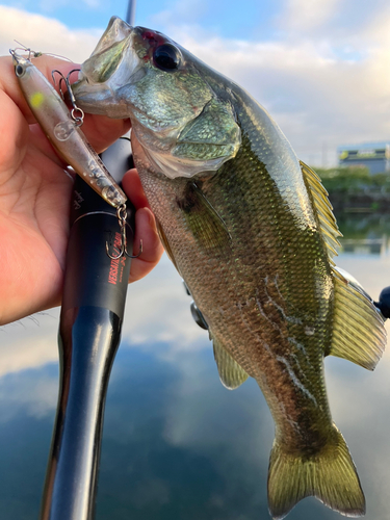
depth order point (358, 347) vs the fishing lure near (66, 131) - farther	Point (358, 347)
depth order point (21, 195) vs point (212, 133) - farther	Point (21, 195)
point (10, 199) range from camera	23.1cm
